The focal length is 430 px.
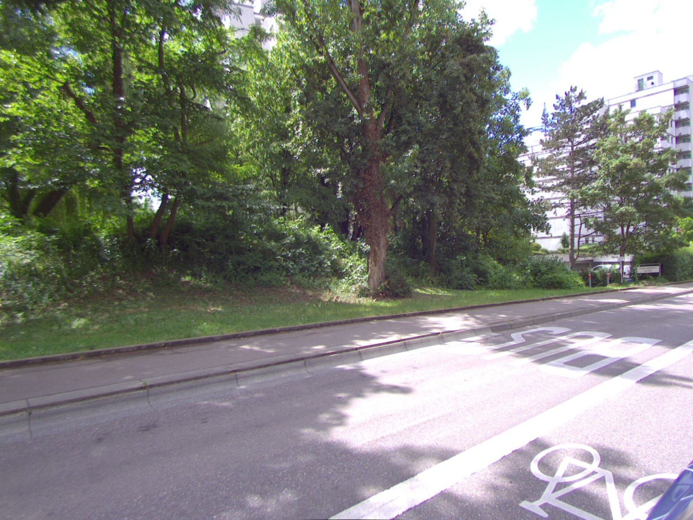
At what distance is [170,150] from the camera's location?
1100cm

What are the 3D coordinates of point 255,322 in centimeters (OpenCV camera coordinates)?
(-175, 115, 831)

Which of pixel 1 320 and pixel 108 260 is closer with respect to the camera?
pixel 1 320

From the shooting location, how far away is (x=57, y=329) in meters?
7.86

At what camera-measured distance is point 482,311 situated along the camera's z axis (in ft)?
35.4

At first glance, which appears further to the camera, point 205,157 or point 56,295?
point 205,157

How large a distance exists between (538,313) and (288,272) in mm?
7626

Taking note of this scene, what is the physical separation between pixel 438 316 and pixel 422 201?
4.92 meters

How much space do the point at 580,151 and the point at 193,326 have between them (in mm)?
30430

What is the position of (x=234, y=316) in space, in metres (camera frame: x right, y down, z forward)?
(-2.33, 1.12, 9.01)

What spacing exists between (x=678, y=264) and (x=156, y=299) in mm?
27270

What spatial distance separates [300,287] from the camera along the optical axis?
44.6 feet

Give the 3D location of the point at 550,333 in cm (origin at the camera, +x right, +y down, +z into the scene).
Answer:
(401, 139, 840)

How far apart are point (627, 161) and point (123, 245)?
24.2 meters

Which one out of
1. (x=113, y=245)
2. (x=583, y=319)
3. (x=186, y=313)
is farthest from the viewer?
(x=113, y=245)

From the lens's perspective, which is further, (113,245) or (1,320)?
(113,245)

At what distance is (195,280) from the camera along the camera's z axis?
1243 cm

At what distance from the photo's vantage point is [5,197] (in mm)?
18766

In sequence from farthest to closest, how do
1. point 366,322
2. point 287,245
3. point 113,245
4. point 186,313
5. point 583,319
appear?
point 287,245
point 113,245
point 583,319
point 186,313
point 366,322

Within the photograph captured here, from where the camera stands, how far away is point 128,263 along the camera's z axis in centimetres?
1218

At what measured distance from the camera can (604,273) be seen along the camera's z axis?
25.0 meters

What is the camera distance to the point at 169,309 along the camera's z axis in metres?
10.0

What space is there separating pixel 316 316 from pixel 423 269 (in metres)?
10.8
